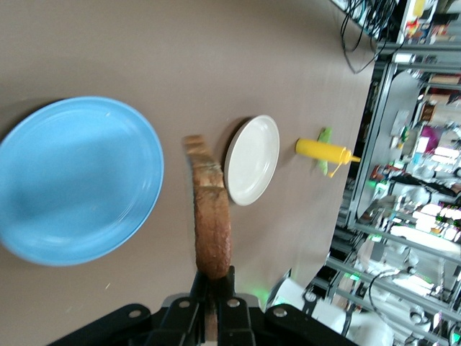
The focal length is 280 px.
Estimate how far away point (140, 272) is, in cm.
46.2
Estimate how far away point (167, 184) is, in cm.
45.5
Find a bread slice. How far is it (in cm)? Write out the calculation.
Pixel: (213, 231)
Edge pixels: (194, 208), (228, 205)
Size in the image = sqrt((228 - 194)^2 + (208 - 205)^2) = 34 px
Real size ≈ 1.8 cm
Depth = focal length * real size / size in the image = 280 * 1.8 / 34 = 14.8 cm
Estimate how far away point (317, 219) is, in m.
1.278
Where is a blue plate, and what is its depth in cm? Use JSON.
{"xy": [75, 181], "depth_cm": 32.4}
